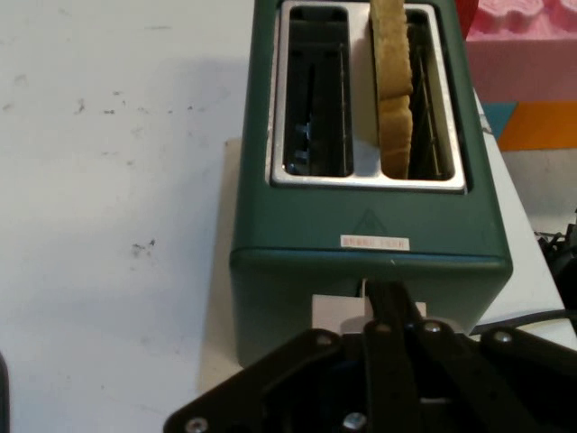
does the spot at <48, 386> sit closer to the lens than the spot at <407, 90> does
True or false?
False

How far is the spot at <52, 79> from the spot at <141, 242>?
The estimated distance from the spot at <141, 242> to the spot at <52, 79> is 208 millimetres.

Estimate how far from the lens the spot at <255, 145> is.
The scene depth at the spot at <255, 145> is 271 millimetres.

What distance separates the spot at <325, 208> from the spot at <151, 96>?
The 3D distance between the spot at <325, 208> and the spot at <151, 96> comes to 316 millimetres.

Need depth of the spot at <151, 96> from the camera.
Relative to the camera, the spot at <151, 96> sits at a depth of 508 millimetres.

